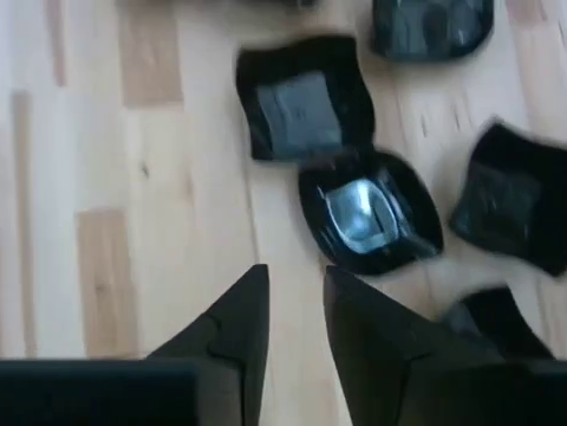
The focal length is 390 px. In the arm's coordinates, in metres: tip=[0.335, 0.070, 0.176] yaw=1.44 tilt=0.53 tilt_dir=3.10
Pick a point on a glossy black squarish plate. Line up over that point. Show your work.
Glossy black squarish plate: pixel (521, 212)
Where the gripper would land: (286, 279)
Offset right in the image ≈ 0.159 m
Offset up in the image ≈ 0.044 m
Image right, in the arm's axes = (cos(yaw), sin(yaw)) = (cos(1.44), sin(1.44)) = (0.130, 0.991)
Image up, in the arm's axes = (-sin(yaw), cos(yaw)) = (-0.991, 0.130)
Move = offset right × image right + offset up × image up = 0.159 × (0.130, 0.991) + 0.044 × (-0.991, 0.130) = (-0.023, 0.163) m
New position = tip + move = (0.335, 0.070) + (-0.023, 0.163) = (0.312, 0.233) m
Length of the move = √((-0.023)² + 0.163²) = 0.165 m
Lined up to begin with (within 0.02 m)? 0.165 ≥ 0.02, so no
